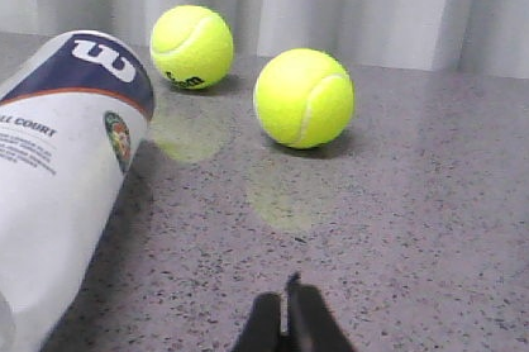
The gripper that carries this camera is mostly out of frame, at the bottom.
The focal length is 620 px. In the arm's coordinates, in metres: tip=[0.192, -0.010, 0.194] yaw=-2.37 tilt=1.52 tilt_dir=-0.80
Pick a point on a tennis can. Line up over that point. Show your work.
Tennis can: at (9, 212)
Going straight down, the gripper lands: below the picture
Offset right in the picture ≈ -0.086 m
Offset up in the picture ≈ 0.079 m
Picture right, in the arm's axes = (cos(yaw), sin(yaw)) = (cos(-2.37), sin(-2.37)) = (-0.717, -0.697)
Picture up, in the arm's axes = (-sin(yaw), cos(yaw)) = (0.697, -0.717)
Move = offset right × picture right + offset up × picture up = -0.086 × (-0.717, -0.697) + 0.079 × (0.697, -0.717) = (0.117, 0.003) m
Target = tip + move = (0.192, -0.010) + (0.117, 0.003) = (0.309, -0.007) m
Distance to move = √(0.117² + 0.003²) = 0.117 m
Already lined up (within 0.02 m)? 0.117 ≥ 0.02, so no
